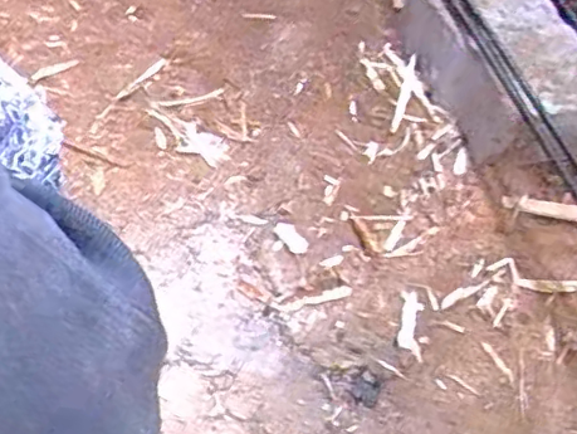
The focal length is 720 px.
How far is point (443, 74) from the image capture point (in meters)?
0.725

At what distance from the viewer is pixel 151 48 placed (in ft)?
2.453

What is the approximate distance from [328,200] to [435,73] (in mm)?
194

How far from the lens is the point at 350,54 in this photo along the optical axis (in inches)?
29.88

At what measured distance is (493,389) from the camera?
540 millimetres

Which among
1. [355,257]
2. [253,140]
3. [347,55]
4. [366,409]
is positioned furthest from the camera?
[347,55]

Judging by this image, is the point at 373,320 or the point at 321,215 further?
the point at 321,215

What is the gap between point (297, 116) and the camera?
2.303 ft

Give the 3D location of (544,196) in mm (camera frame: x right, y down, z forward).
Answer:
(236, -19, 662)

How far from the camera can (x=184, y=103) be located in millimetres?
703

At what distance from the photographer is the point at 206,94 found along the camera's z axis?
2.316 ft

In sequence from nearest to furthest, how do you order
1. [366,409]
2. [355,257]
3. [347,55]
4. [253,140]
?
1. [366,409]
2. [355,257]
3. [253,140]
4. [347,55]

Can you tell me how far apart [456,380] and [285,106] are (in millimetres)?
312

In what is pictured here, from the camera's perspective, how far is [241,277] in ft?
1.928

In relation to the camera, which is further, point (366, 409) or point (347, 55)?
point (347, 55)

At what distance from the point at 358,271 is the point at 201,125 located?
0.690 feet

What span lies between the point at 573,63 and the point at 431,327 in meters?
0.309

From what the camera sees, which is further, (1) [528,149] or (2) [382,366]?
(1) [528,149]

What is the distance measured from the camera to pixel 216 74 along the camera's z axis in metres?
0.728

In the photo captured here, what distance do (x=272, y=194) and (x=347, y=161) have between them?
0.086 metres

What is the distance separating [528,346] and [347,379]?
0.485 ft

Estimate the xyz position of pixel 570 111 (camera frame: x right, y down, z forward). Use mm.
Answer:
(257, -96, 654)

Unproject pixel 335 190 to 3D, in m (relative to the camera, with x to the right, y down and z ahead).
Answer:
(0.042, -0.024, 0.652)
